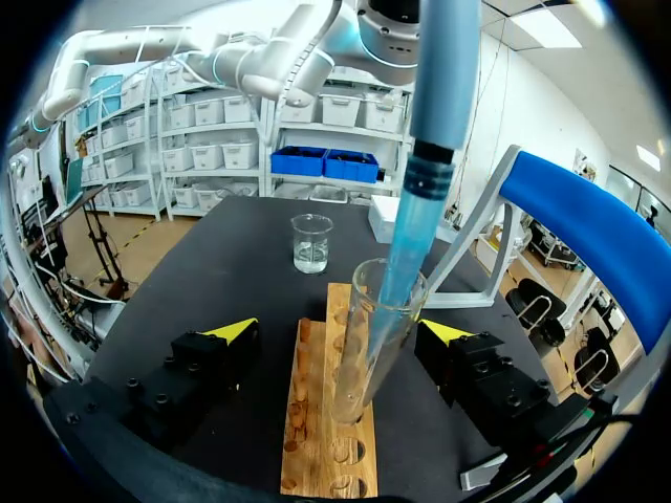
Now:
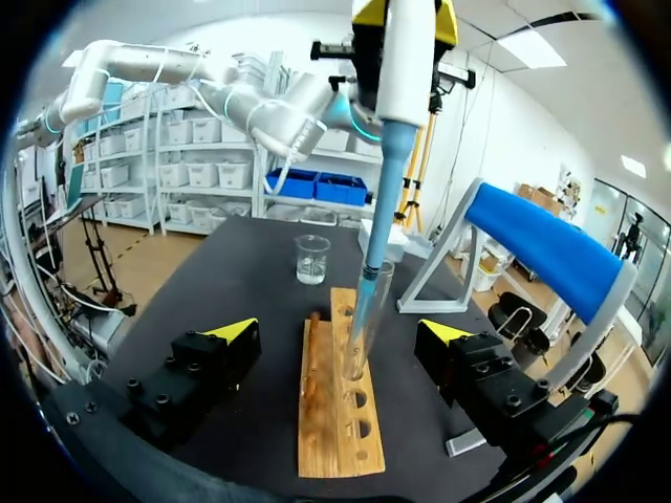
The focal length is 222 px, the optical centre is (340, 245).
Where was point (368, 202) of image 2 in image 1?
[380, 179]
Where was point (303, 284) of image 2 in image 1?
[302, 273]
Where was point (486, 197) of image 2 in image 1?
[526, 168]
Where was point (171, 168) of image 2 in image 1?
[175, 152]
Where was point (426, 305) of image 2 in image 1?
[447, 299]
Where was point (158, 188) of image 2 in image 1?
[163, 173]
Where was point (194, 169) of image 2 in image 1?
[198, 151]
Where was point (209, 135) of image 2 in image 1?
[212, 117]
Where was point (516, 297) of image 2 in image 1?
[536, 284]
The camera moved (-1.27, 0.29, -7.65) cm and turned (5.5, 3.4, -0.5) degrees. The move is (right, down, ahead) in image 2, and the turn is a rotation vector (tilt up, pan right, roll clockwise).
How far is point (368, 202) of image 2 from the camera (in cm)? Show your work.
In image 1: (380, 179)
Lens distortion: small
Without the rotation = (380, 179) rotated by (-5.5, -3.4, 0.5) degrees = (366, 202)
Shift in x = 366 - 368 = -2 px, too small to triangulate
Depth ≈ 193.9 cm
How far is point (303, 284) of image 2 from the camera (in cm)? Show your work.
In image 1: (302, 273)
Lens distortion: small
Without the rotation = (302, 273) rotated by (-5.5, -3.4, 0.5) degrees = (287, 295)
Shift in x = 287 - 303 = -16 px
Pixels from centre = 287 - 340 = -53 px
Depth = (focal length * move right - pixels from centre * move ahead) / shift = (222 * (-1.27) - (-53) * (-7.65)) / (-16) = (-281.94 - 405.45) / (-16) = -687.39 / (-16) = 43.0 cm
